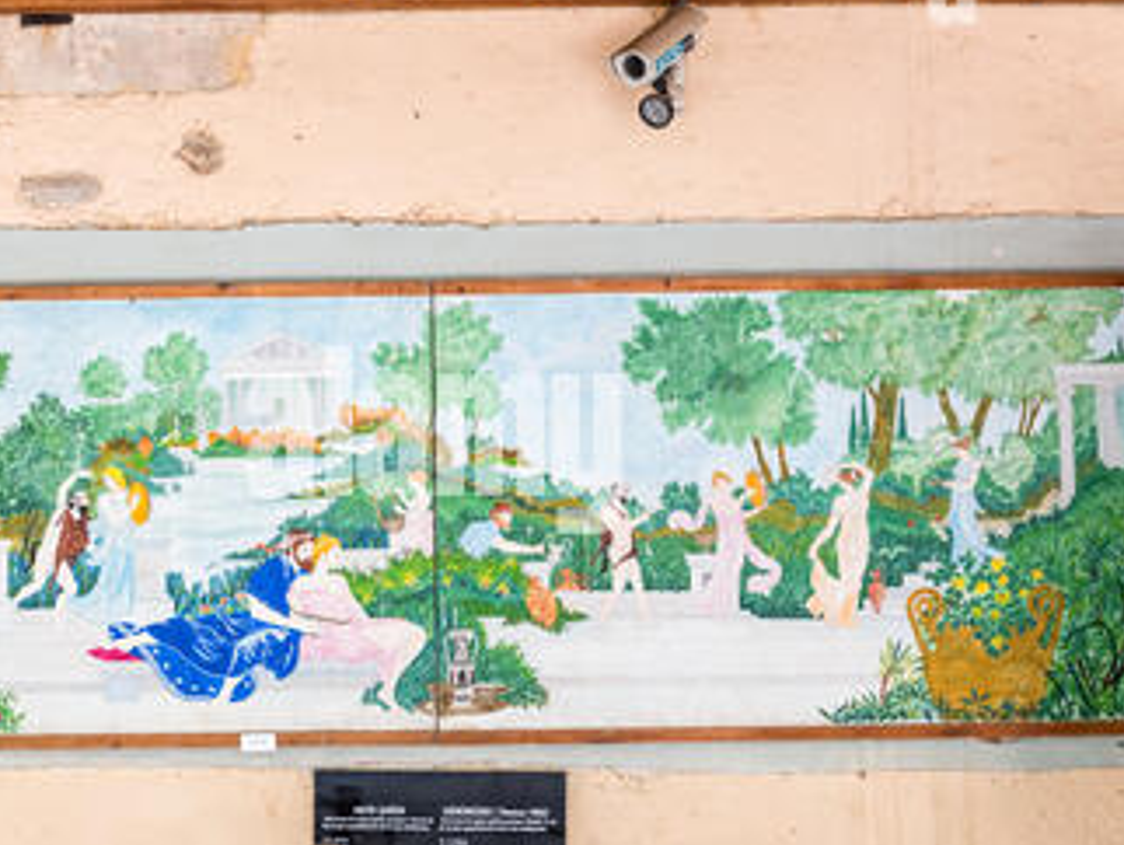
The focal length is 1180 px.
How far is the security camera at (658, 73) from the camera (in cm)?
240.4
